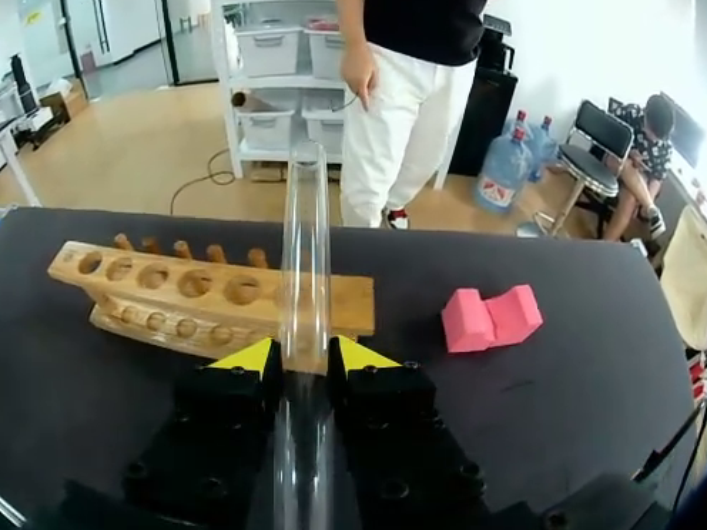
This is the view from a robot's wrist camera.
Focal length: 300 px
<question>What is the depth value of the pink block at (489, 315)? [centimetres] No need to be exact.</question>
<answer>Approximately 25 cm</answer>
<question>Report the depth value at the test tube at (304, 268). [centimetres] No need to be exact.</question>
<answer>Approximately 12 cm</answer>
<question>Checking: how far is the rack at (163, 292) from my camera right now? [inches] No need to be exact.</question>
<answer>Approximately 6 in</answer>
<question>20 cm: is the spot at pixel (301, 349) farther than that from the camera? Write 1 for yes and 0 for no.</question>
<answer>0</answer>
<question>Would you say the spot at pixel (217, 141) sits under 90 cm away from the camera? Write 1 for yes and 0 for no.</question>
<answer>0</answer>
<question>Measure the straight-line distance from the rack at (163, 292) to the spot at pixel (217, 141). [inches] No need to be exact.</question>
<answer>Approximately 79 in</answer>
